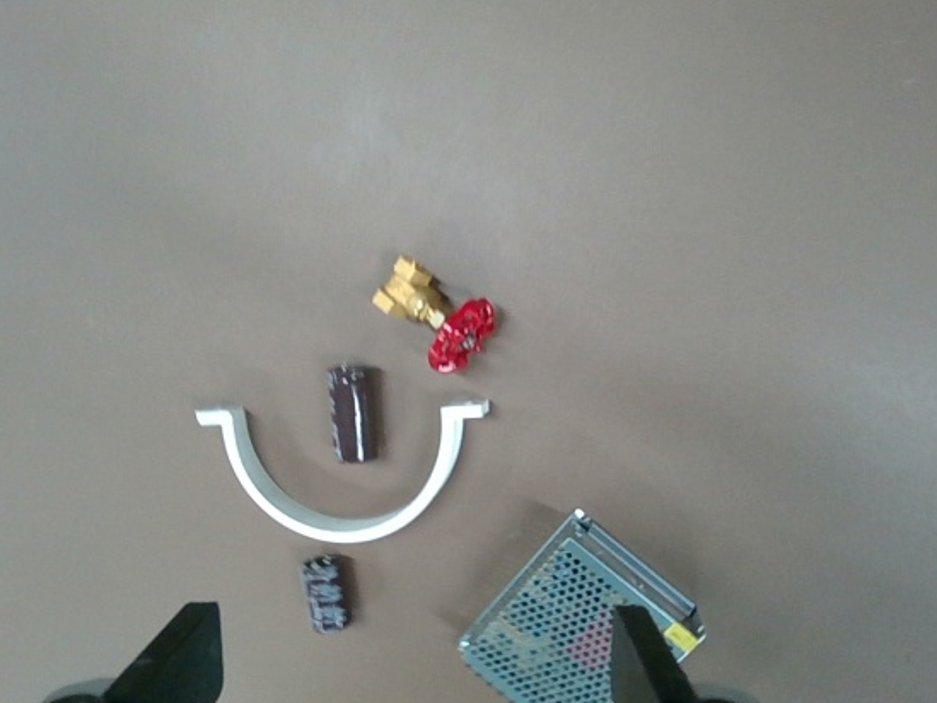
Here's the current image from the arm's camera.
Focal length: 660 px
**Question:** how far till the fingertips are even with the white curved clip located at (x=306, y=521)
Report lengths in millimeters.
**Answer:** Around 285 millimeters.

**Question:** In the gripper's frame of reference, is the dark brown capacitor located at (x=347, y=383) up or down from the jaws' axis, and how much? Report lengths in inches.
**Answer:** 1.8 inches up.

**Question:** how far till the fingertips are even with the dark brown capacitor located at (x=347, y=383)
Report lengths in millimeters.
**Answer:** Around 262 millimeters.

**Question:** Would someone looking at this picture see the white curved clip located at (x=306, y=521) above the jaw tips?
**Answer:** Yes.

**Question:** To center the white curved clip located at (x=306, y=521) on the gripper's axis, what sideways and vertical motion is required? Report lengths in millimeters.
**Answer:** 94 millimeters to the left; 52 millimeters down.

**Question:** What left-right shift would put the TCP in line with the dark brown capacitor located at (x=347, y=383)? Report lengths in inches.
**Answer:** 2.4 inches to the left.

